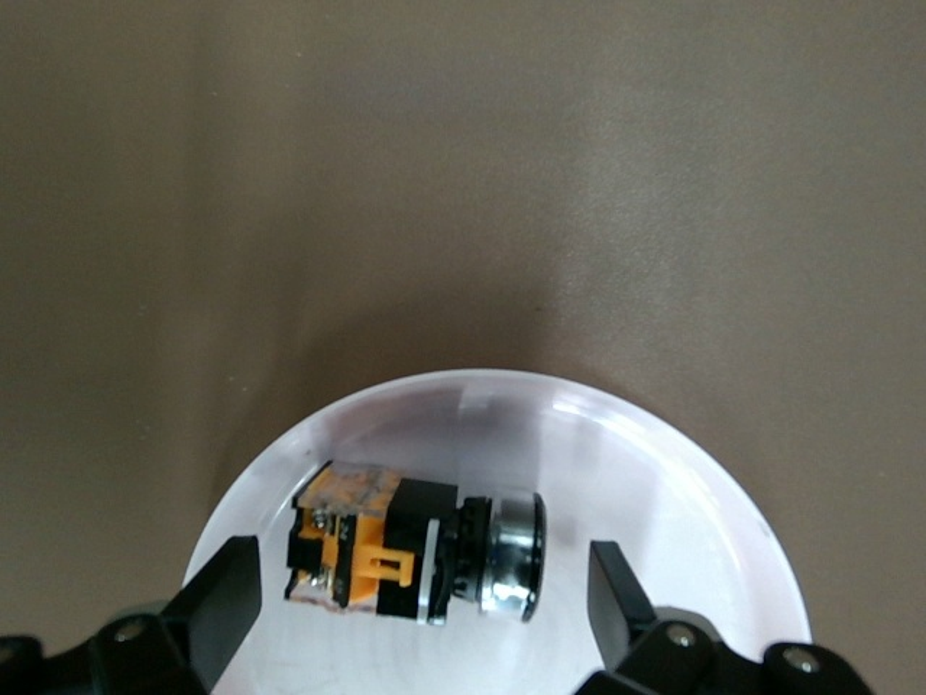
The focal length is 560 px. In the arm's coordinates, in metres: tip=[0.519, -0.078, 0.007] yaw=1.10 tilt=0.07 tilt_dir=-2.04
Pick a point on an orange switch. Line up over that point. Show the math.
Orange switch: at (407, 559)
Spot straight below the gripper: (429, 553)
Gap right in the picture ≈ -0.003 m
Gap up in the picture ≈ 0.008 m
Picture right, in the arm's axes = (cos(yaw), sin(yaw)) = (cos(1.10), sin(1.10)) = (0.454, 0.891)
Picture up, in the arm's axes = (-sin(yaw), cos(yaw)) = (-0.891, 0.454)
Move = gap right · picture right + gap up · picture up = -0.003 · (0.454, 0.891) + 0.008 · (-0.891, 0.454) = (-0.008, 0.001) m
New position = tip + move = (0.519, -0.078) + (-0.008, 0.001) = (0.511, -0.077) m
Length of the move = √((-0.008)² + 0.001²) = 0.008 m
Lined up before moving (within 0.02 m)? 0.008 < 0.02, so yes
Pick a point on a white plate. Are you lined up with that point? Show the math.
White plate: at (651, 478)
Spot straight below the gripper: (429, 553)
Gap right in the picture ≈ 0.065 m
Gap up in the picture ≈ 0.021 m
Picture right, in the arm's axes = (cos(yaw), sin(yaw)) = (cos(1.10), sin(1.10)) = (0.454, 0.891)
Picture up, in the arm's axes = (-sin(yaw), cos(yaw)) = (-0.891, 0.454)
Move = gap right · picture right + gap up · picture up = 0.065 · (0.454, 0.891) + 0.021 · (-0.891, 0.454) = (0.011, 0.067) m
New position = tip + move = (0.519, -0.078) + (0.011, 0.067) = (0.530, -0.011) m
Length of the move = √(0.011² + 0.067²) = 0.068 m
Lined up (within 0.02 m)? 0.068 ≥ 0.02, so no
